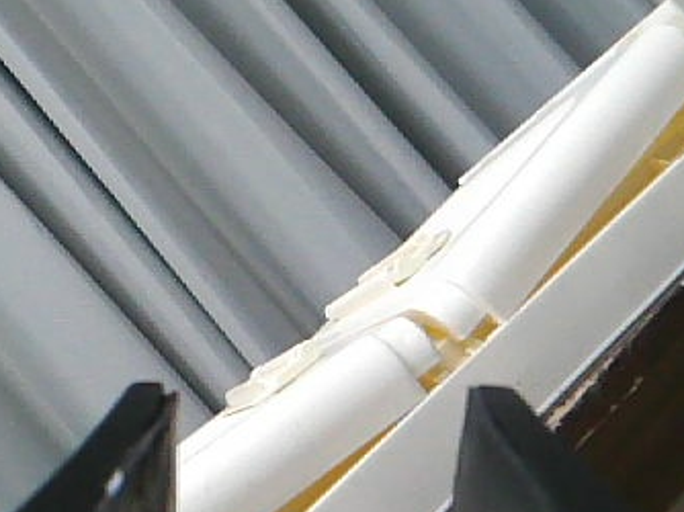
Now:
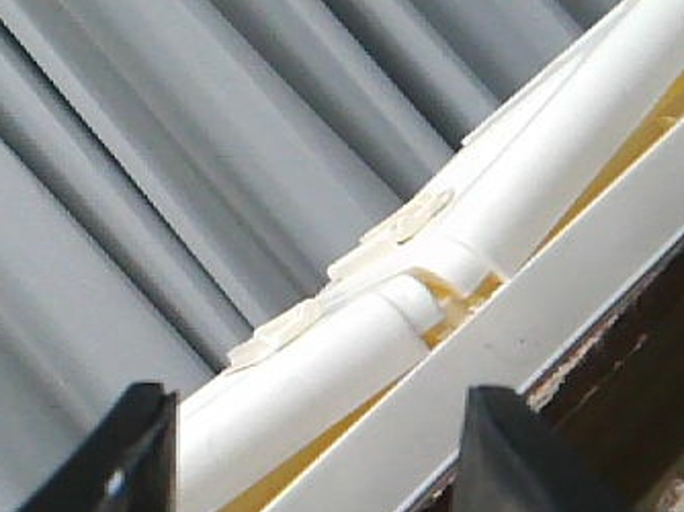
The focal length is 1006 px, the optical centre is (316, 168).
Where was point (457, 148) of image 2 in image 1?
[454, 188]
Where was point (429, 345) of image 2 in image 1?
[425, 387]
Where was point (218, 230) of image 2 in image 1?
[215, 268]
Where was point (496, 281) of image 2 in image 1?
[493, 324]
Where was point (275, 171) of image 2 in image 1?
[273, 208]
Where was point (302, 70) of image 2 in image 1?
[299, 108]
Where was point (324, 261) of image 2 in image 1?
[323, 299]
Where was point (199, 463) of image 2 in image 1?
[197, 508]
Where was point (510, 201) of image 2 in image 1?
[506, 244]
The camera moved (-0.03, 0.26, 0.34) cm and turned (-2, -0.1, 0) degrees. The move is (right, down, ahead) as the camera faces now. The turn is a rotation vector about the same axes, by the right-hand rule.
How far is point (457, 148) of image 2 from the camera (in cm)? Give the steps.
Same point in image 1: (454, 188)
Lens distortion: small
With the camera's turn undone = (454, 188) rotated by (2, 0.1, 0) degrees = (456, 153)
Shift in y = 153 - 148 = 5 px, too small to triangulate
Depth by eye: about 96.6 cm
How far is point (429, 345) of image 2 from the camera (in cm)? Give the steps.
Same point in image 1: (425, 387)
Lens distortion: small
With the camera's turn undone = (425, 387) rotated by (2, 0.1, 0) degrees = (426, 351)
Shift in y = 351 - 345 = 6 px, too small to triangulate
Depth by eye: about 31.5 cm
